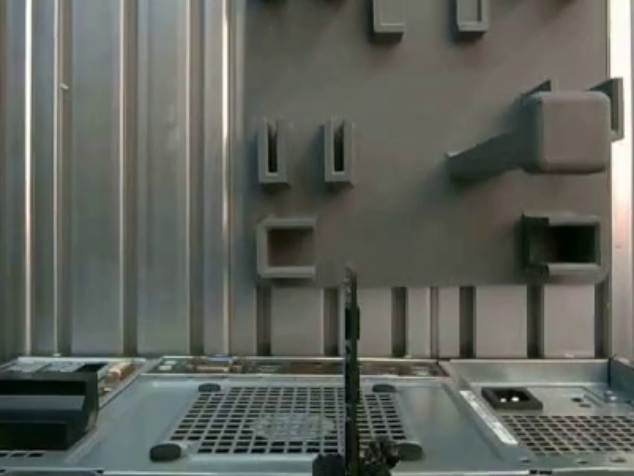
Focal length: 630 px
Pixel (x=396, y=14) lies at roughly 34.8 centimetres from the camera.
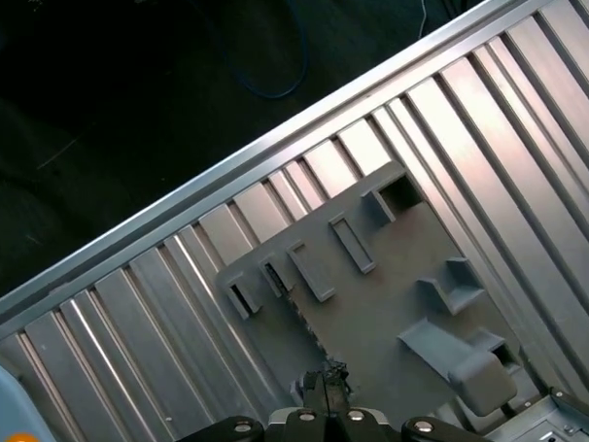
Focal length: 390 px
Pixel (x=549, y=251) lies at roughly 36.6 centimetres from the camera.
